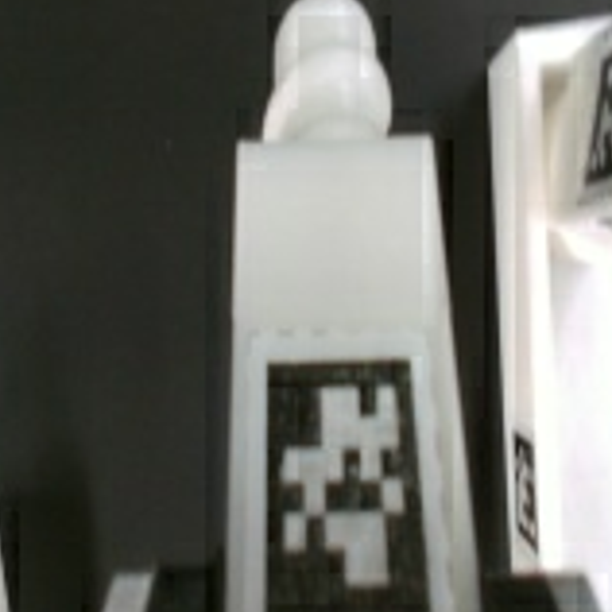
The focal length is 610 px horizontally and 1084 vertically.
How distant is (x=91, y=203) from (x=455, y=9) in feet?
0.445

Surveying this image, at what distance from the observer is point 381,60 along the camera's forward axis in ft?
0.709

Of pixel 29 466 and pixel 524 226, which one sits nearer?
pixel 524 226

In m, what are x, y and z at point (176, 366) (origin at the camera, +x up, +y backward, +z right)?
(-0.012, -0.219, -0.047)

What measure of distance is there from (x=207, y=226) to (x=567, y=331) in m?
0.128

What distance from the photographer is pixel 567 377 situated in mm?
213

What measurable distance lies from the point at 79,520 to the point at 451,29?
0.542ft

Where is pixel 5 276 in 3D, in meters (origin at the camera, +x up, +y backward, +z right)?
(0.006, -0.221, -0.108)

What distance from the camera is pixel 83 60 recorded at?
220mm

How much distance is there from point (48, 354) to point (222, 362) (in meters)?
0.063

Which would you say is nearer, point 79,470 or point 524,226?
point 524,226

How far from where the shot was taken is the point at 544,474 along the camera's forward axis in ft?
0.614

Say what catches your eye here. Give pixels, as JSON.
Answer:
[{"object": "leg", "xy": [338, 404]}]

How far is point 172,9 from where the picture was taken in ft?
0.718

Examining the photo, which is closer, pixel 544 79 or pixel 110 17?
pixel 544 79

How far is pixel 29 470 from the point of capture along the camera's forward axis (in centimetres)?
22.1

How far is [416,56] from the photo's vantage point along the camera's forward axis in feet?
0.708

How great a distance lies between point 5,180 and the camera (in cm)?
22.1
